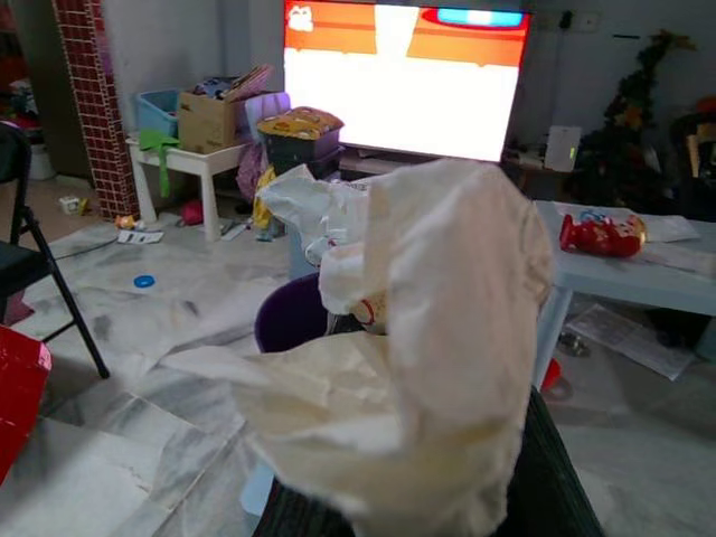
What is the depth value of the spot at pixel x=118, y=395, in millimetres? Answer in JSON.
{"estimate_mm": 1207}

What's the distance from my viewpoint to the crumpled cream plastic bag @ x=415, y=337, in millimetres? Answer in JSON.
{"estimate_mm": 65}

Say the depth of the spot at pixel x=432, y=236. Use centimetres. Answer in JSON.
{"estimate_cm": 7.5}

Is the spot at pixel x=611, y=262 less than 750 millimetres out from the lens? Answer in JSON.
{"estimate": false}

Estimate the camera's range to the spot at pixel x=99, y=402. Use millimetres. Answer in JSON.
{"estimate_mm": 1185}

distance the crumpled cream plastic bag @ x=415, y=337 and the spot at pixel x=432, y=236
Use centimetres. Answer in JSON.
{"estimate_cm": 1.8}

